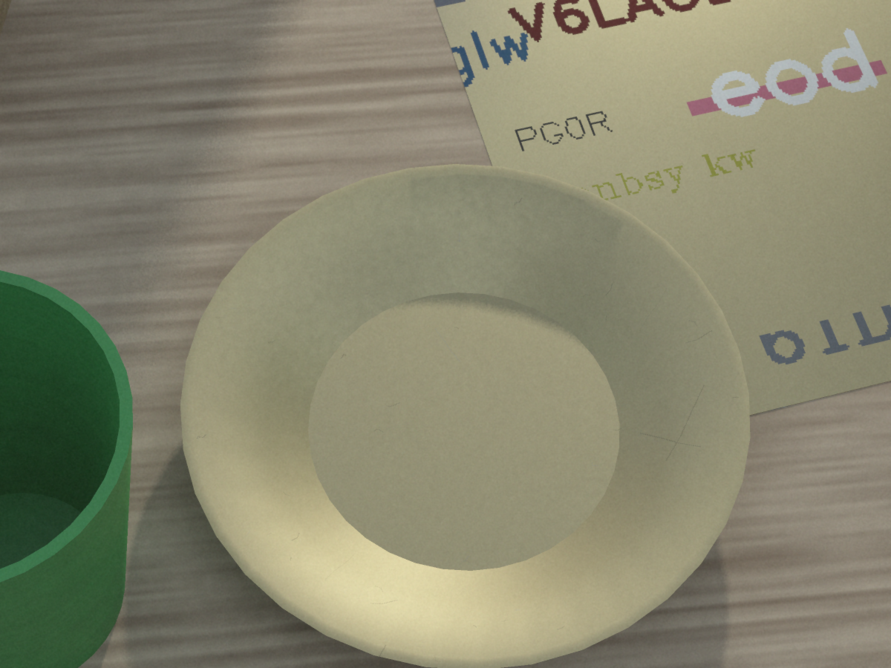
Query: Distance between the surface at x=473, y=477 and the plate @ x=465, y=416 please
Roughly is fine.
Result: 2 centimetres
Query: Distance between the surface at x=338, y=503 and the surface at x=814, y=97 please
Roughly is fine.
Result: 20 centimetres
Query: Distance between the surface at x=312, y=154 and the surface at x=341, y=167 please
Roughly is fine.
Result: 1 centimetre
